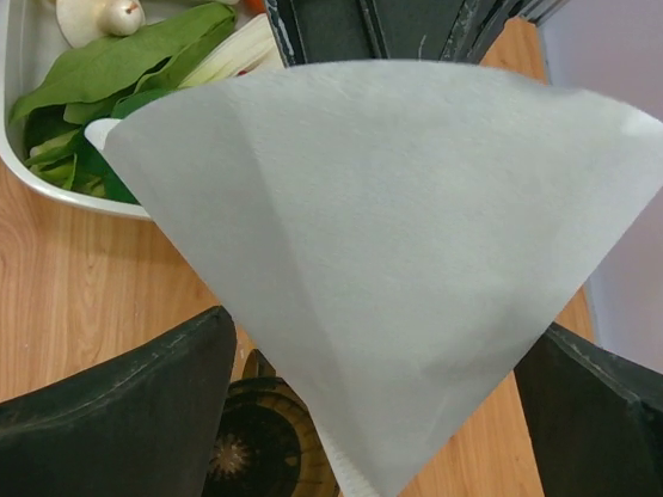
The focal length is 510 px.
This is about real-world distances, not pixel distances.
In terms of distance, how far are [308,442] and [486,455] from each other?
1.031 ft

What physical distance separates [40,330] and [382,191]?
0.424m

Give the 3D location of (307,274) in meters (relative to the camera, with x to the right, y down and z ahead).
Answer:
(-0.005, 0.005, 0.107)

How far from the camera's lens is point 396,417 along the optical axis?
0.118 metres

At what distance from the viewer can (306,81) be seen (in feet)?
0.307

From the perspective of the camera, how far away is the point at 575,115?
88 millimetres

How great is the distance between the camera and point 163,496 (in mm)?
101

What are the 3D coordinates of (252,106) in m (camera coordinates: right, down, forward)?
(-0.014, -0.026, 0.096)

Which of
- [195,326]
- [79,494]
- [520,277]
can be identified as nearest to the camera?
[79,494]

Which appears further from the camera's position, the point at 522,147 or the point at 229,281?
the point at 229,281

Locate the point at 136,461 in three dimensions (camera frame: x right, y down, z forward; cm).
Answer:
(-3.4, 3.7, 9.1)

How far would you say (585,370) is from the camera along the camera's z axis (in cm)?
9.2

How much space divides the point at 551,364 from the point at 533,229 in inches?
1.36

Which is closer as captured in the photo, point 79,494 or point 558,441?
point 79,494

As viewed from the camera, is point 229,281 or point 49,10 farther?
point 49,10

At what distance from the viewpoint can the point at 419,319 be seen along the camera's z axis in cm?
10.7

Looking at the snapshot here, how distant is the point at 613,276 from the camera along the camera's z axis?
693mm

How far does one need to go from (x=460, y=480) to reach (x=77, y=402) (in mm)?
548

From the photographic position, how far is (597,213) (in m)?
0.095

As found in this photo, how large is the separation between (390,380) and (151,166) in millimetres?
68

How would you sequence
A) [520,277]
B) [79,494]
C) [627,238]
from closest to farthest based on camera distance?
[79,494] → [520,277] → [627,238]

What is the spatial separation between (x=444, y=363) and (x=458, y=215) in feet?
0.112

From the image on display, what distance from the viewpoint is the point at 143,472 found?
0.309 feet
